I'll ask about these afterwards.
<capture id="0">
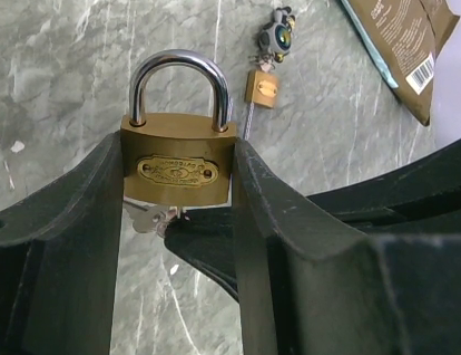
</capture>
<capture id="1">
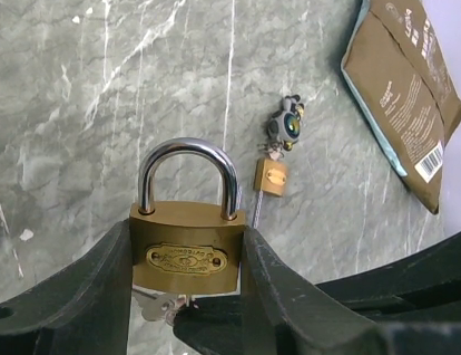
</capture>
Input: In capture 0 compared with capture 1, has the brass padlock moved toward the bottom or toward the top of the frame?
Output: toward the top
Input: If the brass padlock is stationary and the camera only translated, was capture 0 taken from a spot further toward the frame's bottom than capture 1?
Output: yes
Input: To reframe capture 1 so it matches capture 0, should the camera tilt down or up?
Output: down
